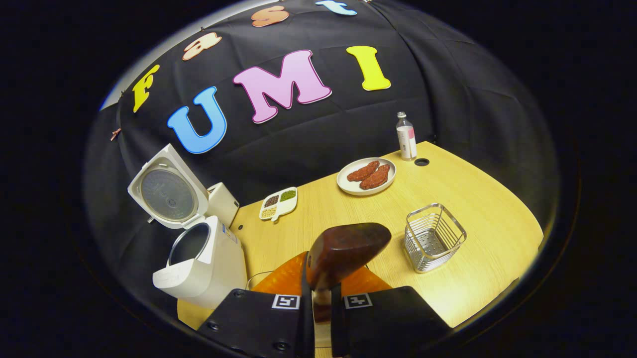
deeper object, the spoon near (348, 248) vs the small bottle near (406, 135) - the small bottle
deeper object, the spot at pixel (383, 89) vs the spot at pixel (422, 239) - the spot at pixel (383, 89)
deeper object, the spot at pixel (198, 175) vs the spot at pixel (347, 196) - the spot at pixel (198, 175)
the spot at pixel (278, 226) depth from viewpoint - 46.2 centimeters
